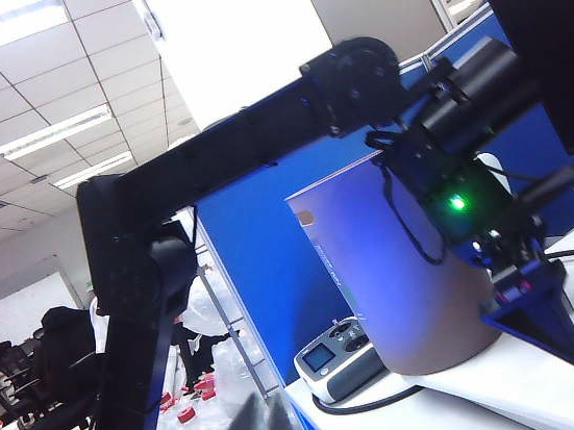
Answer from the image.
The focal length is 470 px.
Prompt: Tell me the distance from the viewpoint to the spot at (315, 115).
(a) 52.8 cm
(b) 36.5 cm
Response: (b) 36.5 cm

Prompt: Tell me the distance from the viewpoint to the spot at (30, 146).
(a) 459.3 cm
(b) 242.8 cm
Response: (a) 459.3 cm

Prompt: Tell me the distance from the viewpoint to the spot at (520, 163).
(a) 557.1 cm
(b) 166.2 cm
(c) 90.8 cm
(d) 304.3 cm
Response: (c) 90.8 cm

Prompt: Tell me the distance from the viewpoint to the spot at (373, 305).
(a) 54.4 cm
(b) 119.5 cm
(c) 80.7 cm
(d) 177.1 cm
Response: (a) 54.4 cm

